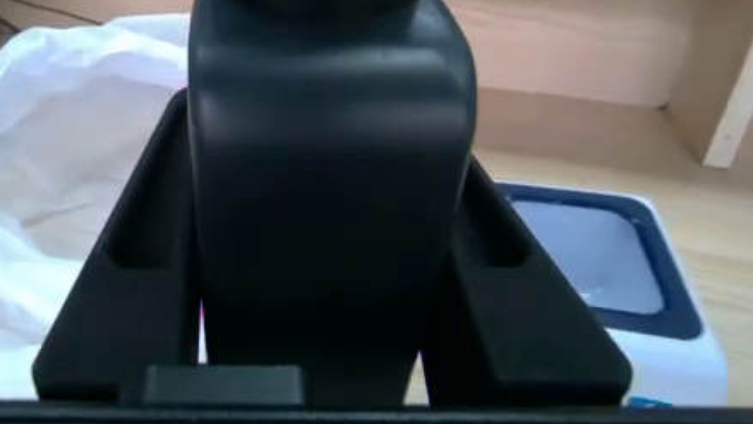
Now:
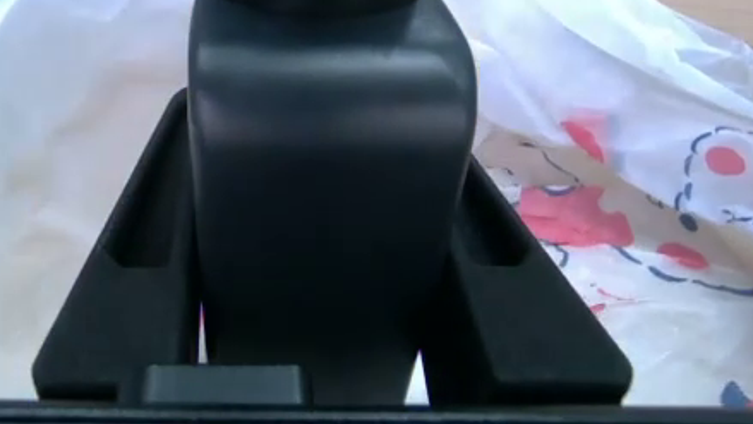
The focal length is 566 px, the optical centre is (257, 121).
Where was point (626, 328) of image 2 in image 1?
hidden
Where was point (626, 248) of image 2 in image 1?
hidden
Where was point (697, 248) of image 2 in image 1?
hidden
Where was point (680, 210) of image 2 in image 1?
hidden
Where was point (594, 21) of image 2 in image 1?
hidden
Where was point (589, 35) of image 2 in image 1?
hidden
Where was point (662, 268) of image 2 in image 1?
hidden
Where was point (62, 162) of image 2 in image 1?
[16, 132]
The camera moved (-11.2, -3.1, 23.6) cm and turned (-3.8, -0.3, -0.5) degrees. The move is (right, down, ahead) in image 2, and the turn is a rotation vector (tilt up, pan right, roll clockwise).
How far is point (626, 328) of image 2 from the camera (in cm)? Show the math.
In image 1: hidden, so can't triangulate
Depth ≈ 17.9 cm
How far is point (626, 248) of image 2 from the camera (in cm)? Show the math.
In image 1: hidden, so can't triangulate
Depth ≈ 20.7 cm
